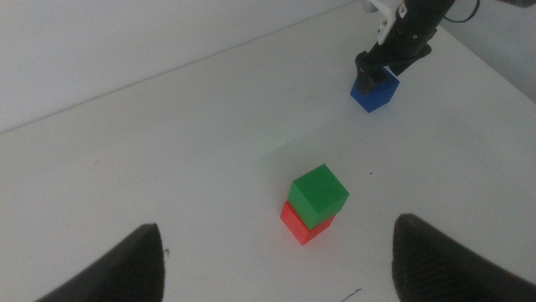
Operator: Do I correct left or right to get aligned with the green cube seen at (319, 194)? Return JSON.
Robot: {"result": "right"}
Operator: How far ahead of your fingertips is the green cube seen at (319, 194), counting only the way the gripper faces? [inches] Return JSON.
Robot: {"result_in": 11.1}
